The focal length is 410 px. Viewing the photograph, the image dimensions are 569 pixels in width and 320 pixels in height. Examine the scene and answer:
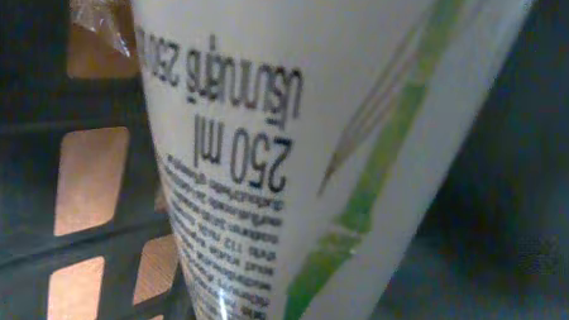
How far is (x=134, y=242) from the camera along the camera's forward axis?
0.10 m

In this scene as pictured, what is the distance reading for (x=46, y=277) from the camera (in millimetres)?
84

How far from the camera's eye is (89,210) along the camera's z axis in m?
0.08

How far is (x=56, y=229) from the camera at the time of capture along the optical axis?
0.260 feet

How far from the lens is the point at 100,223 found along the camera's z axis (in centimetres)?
8.6

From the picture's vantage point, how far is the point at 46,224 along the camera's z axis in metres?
0.08

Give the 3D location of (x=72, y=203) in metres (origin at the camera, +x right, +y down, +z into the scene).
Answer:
(-0.041, 0.008, 0.079)

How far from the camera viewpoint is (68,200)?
0.08 meters

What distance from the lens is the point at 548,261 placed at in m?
0.08

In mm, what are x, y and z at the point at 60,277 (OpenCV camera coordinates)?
(-48, 25, 86)

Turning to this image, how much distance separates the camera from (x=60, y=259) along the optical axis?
0.274ft
